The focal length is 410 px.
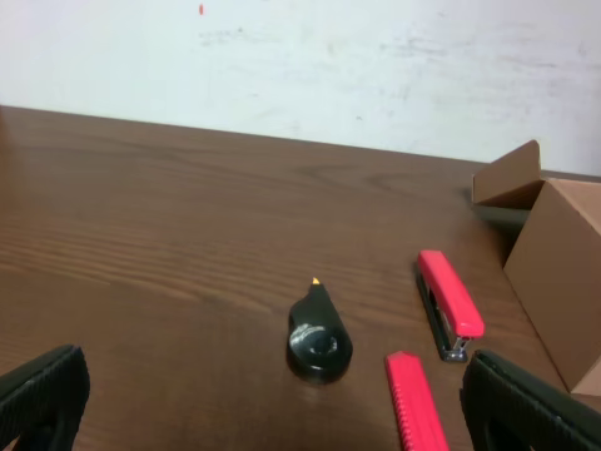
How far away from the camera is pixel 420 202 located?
0.497 metres

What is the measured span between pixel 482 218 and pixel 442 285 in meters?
0.202

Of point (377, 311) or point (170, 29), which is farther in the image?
point (170, 29)

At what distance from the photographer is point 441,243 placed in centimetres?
42.9

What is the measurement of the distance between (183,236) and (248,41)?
303 millimetres

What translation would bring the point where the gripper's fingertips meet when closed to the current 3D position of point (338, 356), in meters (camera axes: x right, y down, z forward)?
(0.033, 0.055, 0.184)

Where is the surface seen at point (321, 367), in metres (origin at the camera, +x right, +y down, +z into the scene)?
(0.013, 0.095, 0.273)

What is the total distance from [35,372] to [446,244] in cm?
40.8

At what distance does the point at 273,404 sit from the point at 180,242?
188 millimetres

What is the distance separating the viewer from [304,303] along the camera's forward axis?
312 mm

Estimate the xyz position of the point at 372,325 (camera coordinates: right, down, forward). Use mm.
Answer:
(57, 79, 327)

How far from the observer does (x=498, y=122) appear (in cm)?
57.6

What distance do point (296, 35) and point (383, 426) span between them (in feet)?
1.552

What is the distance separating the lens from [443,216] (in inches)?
18.70

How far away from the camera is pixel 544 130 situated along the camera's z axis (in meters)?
0.577

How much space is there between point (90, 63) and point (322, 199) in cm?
41.2

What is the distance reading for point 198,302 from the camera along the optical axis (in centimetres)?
32.7

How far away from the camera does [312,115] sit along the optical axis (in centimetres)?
59.8

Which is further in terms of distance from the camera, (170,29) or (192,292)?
(170,29)

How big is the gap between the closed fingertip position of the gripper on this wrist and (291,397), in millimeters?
190

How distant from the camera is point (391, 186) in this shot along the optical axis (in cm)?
52.3

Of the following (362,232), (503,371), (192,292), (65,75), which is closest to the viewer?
(503,371)

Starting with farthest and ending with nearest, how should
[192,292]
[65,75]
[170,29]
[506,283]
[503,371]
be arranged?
[65,75]
[170,29]
[506,283]
[192,292]
[503,371]

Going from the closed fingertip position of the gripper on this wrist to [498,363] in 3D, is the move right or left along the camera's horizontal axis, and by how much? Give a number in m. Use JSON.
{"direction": "right", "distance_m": 0.049}

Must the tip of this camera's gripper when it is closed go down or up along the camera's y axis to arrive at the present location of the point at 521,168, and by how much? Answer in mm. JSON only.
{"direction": "up", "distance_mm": 86}

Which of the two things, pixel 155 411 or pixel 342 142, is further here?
pixel 342 142

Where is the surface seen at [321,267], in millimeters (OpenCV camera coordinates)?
(18, 39, 379)
